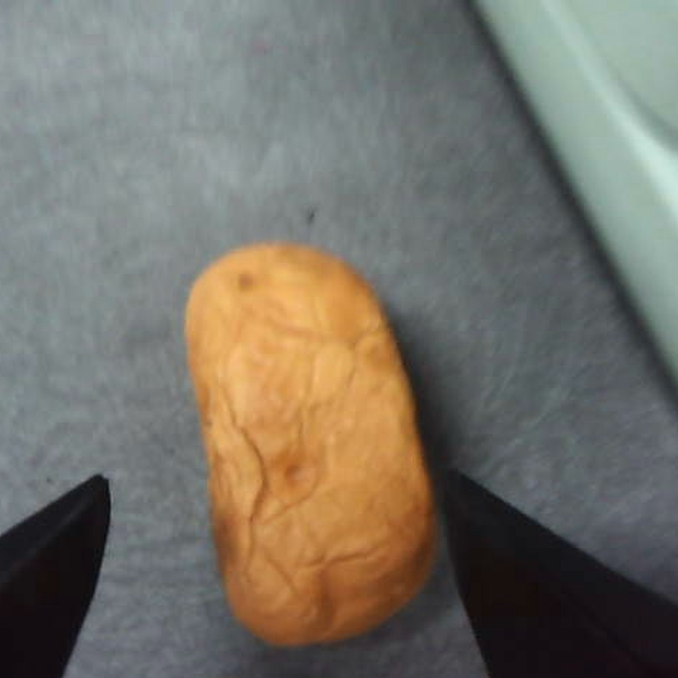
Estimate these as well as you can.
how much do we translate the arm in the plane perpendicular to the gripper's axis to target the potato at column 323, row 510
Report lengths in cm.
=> right by 0.8, down by 0.3
